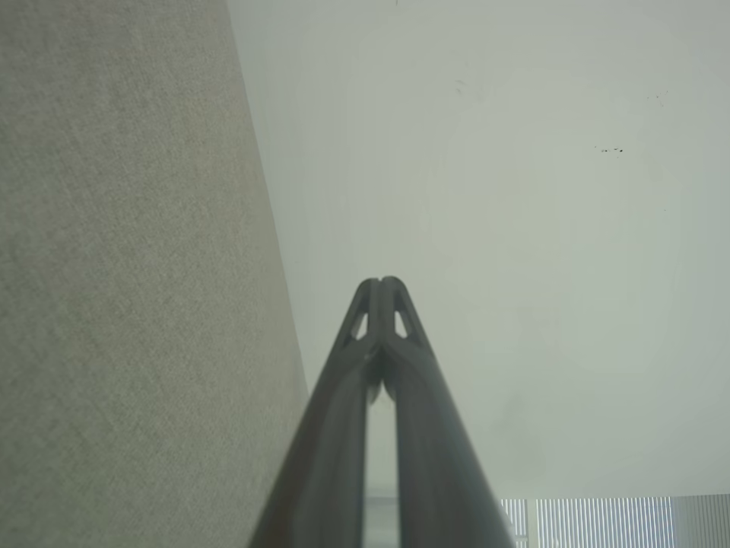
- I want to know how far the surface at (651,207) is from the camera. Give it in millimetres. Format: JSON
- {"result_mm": 560}
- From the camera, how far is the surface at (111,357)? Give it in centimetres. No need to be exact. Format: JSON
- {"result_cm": 19}
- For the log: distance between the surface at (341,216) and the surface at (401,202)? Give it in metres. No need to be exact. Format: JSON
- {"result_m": 0.11}
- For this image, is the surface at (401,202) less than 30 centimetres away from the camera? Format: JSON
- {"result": false}
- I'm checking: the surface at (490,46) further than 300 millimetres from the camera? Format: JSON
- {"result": true}
